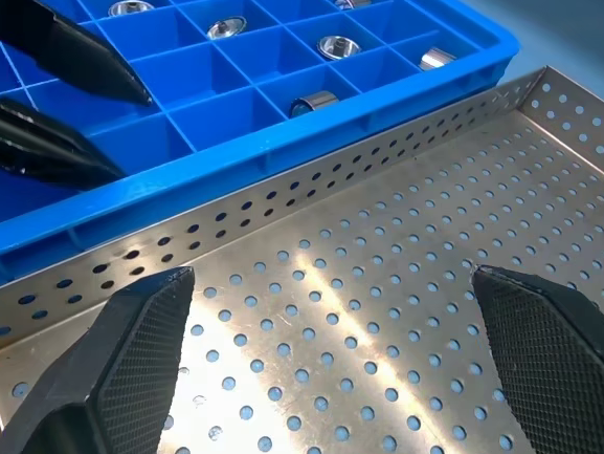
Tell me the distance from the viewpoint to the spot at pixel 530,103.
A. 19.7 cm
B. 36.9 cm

B. 36.9 cm

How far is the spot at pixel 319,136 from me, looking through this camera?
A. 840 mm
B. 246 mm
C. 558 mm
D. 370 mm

B. 246 mm

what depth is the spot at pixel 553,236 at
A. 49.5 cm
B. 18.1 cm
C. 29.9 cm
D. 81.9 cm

C. 29.9 cm

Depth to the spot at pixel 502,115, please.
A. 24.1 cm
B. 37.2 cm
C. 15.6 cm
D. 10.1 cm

B. 37.2 cm

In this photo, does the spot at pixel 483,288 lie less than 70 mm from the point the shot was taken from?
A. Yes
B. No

B. No

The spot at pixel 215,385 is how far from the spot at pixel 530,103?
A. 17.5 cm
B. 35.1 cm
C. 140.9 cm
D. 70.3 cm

B. 35.1 cm

